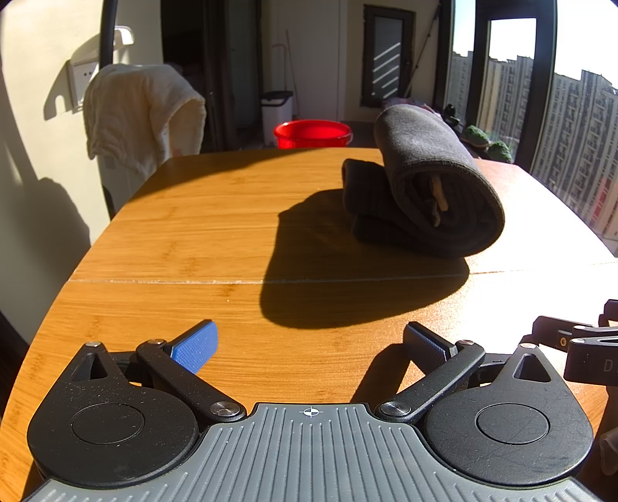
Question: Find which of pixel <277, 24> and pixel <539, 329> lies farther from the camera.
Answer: Of pixel <277, 24> and pixel <539, 329>, the more distant from the viewpoint is pixel <277, 24>.

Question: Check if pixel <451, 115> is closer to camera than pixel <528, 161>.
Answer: Nope.

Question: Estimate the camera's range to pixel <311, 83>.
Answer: Looking through the camera, pixel <311, 83> is about 2.02 metres away.

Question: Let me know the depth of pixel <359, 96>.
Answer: Looking through the camera, pixel <359, 96> is about 2.12 metres away.

